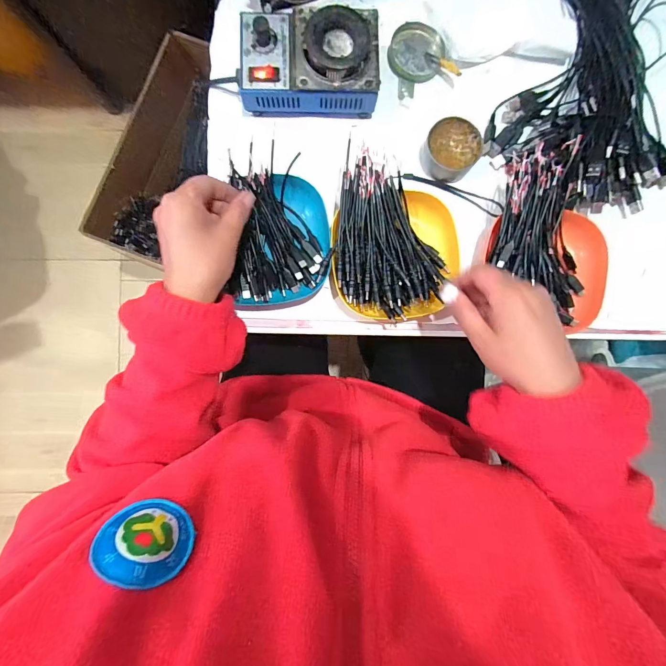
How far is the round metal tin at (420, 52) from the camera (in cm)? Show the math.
Edges: (416, 21), (416, 83)
Actual size ≈ 7.5 cm
Apparent size = 83 - 21 = 62 px
Focal length ≈ 350 px
Depth = focal length * actual size / apparent size = 350 * 7.5 / 62 = 42.3 cm
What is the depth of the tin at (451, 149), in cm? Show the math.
Edges: (451, 116), (451, 182)
Actual size ≈ 7.6 cm
Apparent size = 182 - 116 = 66 px
Depth = focal length * actual size / apparent size = 350 * 7.6 / 66 = 40.3 cm
